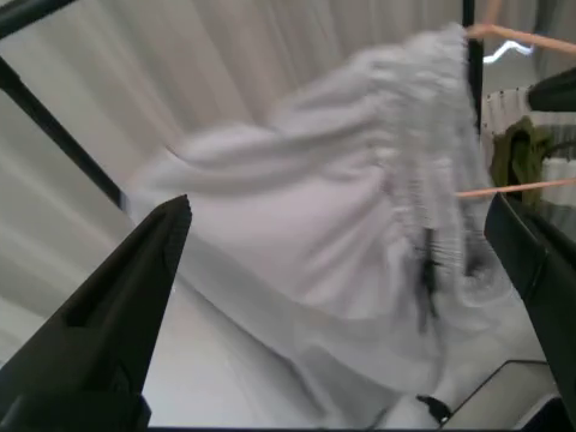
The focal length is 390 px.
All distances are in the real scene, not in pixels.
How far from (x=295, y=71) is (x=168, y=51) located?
1.407ft

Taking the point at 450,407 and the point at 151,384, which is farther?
the point at 151,384

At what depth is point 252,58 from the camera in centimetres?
127.3

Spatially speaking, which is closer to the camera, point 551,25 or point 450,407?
point 450,407

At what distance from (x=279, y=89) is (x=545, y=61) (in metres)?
1.166

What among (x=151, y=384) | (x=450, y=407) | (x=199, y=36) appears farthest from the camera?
(x=151, y=384)

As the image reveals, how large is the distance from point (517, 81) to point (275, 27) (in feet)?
3.859

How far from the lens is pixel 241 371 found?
128.3 centimetres

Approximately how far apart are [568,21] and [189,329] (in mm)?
1871

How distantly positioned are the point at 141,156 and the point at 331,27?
780 millimetres

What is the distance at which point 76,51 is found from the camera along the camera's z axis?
3.419ft

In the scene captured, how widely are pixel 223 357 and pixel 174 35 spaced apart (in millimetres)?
1029

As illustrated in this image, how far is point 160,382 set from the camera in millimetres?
1353

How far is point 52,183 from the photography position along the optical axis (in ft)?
3.948

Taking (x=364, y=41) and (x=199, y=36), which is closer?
(x=199, y=36)

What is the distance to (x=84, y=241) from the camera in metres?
1.373

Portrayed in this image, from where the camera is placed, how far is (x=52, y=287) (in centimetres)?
141.5

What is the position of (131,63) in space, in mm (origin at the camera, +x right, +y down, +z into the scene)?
(-442, -433, 1117)

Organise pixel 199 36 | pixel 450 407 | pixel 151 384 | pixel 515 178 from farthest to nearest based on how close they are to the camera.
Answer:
pixel 151 384, pixel 199 36, pixel 450 407, pixel 515 178

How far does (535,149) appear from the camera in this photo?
2.657 ft

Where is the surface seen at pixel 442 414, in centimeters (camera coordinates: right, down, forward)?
(39.9, 51.4, 97.7)

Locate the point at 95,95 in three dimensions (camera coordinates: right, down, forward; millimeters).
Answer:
(-546, -343, 1125)

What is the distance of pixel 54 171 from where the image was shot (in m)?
1.189
